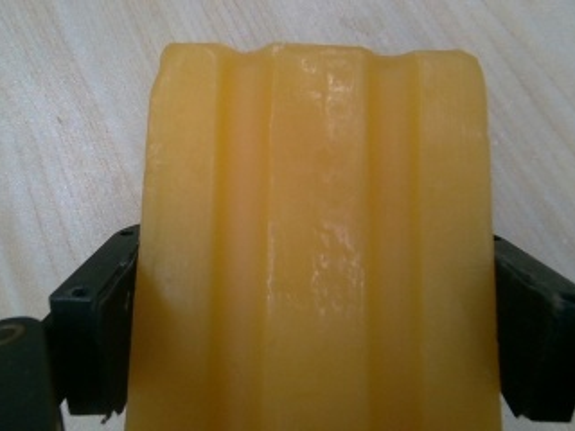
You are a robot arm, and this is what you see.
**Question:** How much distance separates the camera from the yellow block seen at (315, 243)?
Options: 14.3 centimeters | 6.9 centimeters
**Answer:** 6.9 centimeters

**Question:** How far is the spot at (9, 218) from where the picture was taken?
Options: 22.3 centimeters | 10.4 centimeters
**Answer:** 10.4 centimeters

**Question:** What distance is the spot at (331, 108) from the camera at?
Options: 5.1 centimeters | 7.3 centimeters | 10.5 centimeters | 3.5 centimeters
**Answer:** 7.3 centimeters

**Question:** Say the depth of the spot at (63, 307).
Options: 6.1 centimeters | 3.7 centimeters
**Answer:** 6.1 centimeters

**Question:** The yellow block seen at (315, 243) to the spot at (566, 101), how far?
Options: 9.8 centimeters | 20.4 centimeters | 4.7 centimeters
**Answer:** 9.8 centimeters

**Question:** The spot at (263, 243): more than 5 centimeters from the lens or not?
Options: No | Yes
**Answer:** Yes

